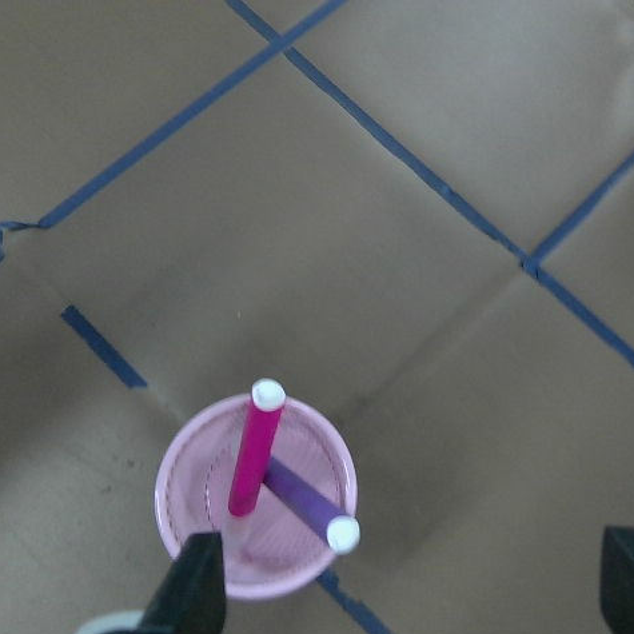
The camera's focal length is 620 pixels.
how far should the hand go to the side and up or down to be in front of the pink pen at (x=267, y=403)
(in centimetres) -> left by 5.4, up by 1.2
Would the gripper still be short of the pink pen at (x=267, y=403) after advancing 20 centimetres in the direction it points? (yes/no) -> No
